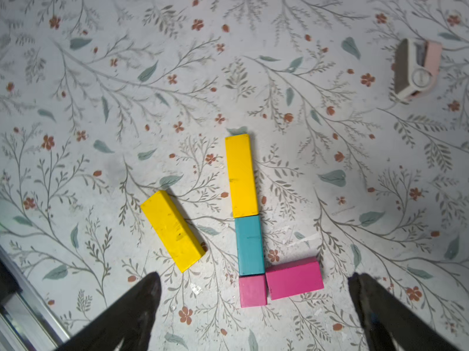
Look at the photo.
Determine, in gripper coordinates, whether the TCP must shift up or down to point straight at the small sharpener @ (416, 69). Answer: Up
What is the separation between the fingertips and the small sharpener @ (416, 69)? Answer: About 26.9 centimeters
